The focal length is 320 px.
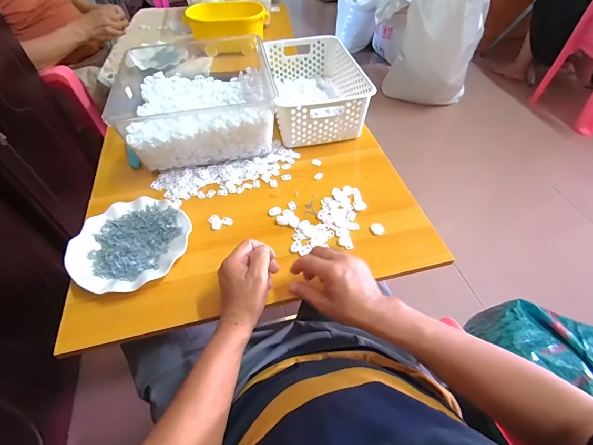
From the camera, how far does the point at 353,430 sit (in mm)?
287

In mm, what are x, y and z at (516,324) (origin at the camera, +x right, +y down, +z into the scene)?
(472, 218, 677)

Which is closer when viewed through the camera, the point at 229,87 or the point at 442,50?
the point at 229,87

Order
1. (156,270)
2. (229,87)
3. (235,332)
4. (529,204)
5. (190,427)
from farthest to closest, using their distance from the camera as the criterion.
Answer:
(529,204) > (229,87) > (156,270) > (235,332) > (190,427)

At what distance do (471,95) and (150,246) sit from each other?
180.2cm

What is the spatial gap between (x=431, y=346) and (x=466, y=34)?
1414 millimetres

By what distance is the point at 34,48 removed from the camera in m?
0.968

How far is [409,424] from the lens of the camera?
0.931 feet

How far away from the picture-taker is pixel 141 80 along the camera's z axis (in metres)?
0.723

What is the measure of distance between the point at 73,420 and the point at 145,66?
962 mm

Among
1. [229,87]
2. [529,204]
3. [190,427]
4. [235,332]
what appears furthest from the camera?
[529,204]

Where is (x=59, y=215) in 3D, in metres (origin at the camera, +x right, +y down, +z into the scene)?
(-0.631, -0.019, 0.841)

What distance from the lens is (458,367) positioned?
35.5cm

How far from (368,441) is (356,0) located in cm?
229.0

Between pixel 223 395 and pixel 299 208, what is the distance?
0.326 m

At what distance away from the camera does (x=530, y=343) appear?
0.626 m

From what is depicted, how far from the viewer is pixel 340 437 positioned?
11.15 inches

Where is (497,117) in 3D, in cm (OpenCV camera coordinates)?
(103.8, -54.4, 163.0)

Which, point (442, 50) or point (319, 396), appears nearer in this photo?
point (319, 396)

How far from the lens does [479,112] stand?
1652 millimetres

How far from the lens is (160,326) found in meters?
0.452

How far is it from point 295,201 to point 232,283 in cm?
23.6

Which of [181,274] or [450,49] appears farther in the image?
[450,49]
